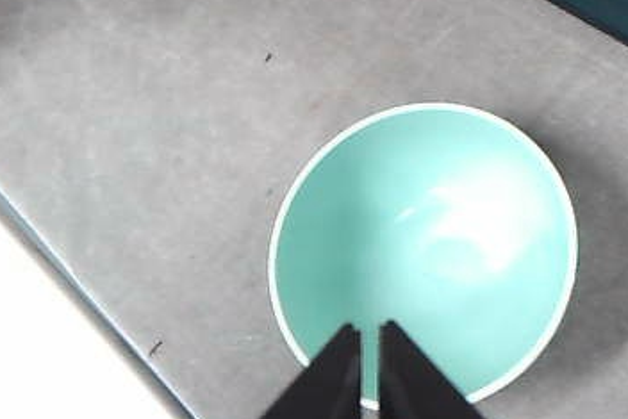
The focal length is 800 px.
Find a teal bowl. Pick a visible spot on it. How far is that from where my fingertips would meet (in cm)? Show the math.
Where the fingertips would meet: pixel (372, 349), depth ≈ 12.3 cm
Teal bowl: pixel (429, 220), depth ≈ 35.9 cm
Ahead = object depth − fingertip depth = 35.9 − 12.3 = 23.6 cm
Right of the fingertips ≈ 2.7 cm
Down from the fingertips ≈ -0.1 cm
Distance = √(ahead² + right² + down²) = √(23.6² + 2.7² + (-0.1)²) = 23.8 cm
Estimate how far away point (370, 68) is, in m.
0.404
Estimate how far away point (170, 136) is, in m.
0.430
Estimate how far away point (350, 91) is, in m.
0.403
